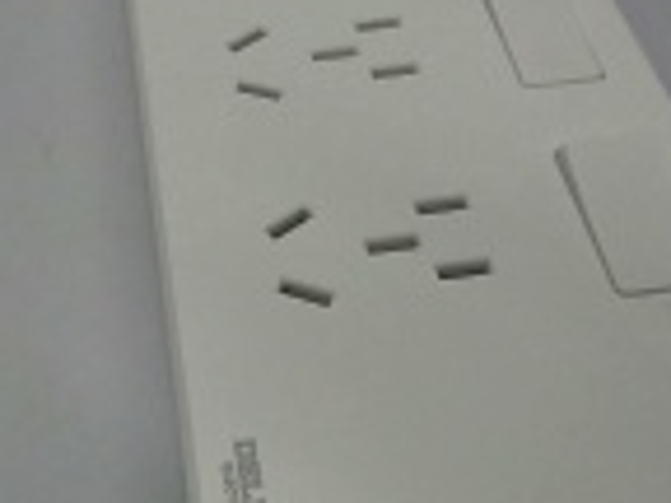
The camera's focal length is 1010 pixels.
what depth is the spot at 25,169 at 19.7 centimetres
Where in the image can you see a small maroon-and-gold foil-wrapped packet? no small maroon-and-gold foil-wrapped packet in view
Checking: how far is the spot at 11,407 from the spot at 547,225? 9.0 centimetres
